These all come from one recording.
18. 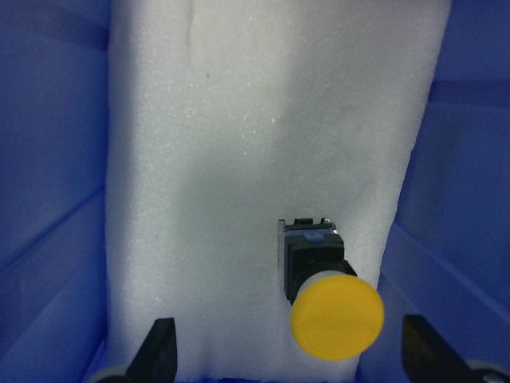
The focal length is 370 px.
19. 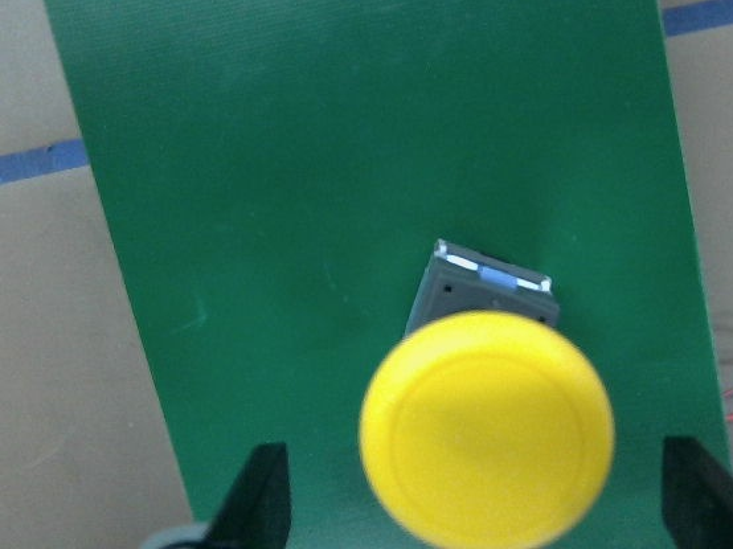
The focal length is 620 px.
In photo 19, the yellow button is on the right.
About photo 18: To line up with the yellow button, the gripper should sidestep right.
